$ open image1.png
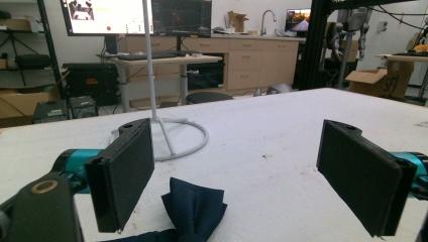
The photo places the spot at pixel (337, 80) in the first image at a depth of 367 cm.
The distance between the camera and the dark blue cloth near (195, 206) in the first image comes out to 17 cm.
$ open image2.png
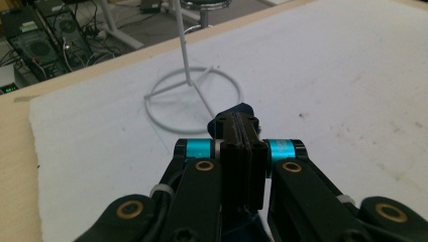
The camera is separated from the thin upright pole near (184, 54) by 26 cm.
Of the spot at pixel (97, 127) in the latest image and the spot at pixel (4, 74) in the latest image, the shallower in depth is the spot at pixel (97, 127) in the latest image.
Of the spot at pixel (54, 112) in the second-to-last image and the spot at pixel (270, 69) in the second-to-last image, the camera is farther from the spot at pixel (270, 69) in the second-to-last image.
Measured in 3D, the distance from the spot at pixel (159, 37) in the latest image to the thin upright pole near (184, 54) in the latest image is 169 cm.
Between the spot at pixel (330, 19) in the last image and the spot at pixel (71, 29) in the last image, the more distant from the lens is the spot at pixel (71, 29) in the last image.
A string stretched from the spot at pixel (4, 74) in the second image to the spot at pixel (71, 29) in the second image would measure 43 cm.
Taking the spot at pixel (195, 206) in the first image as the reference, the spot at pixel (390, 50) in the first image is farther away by 418 cm.
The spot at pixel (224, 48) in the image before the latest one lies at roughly 292 cm from the camera.
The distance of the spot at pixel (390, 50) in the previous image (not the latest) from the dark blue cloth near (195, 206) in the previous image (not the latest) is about 568 cm.
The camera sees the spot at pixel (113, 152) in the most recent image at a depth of 26 cm.
